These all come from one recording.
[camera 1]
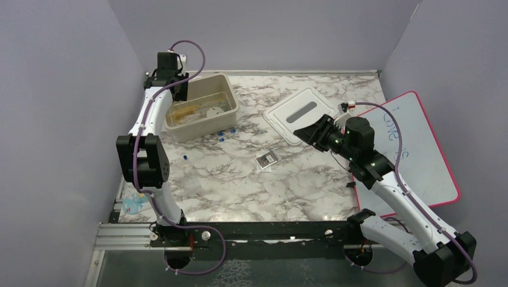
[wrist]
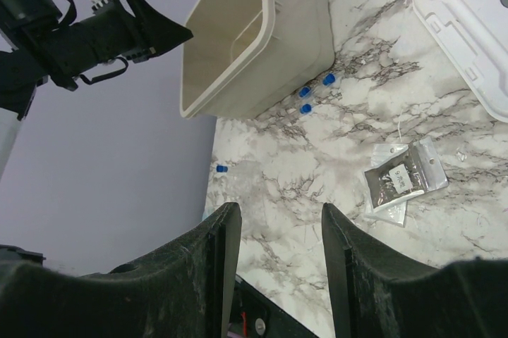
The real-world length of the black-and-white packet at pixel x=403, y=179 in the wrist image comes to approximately 4 in.
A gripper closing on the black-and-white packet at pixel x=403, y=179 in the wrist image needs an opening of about 2 in.
